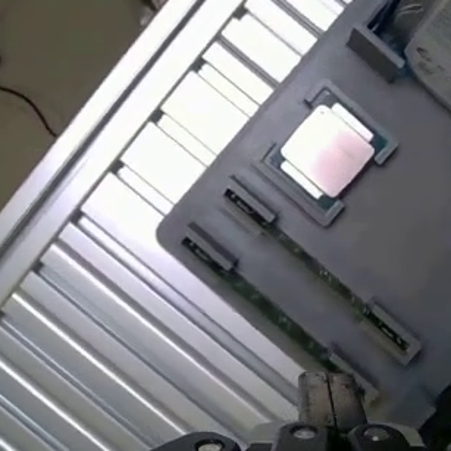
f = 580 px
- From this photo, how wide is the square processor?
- About 4 centimetres
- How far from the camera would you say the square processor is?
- About 32 centimetres
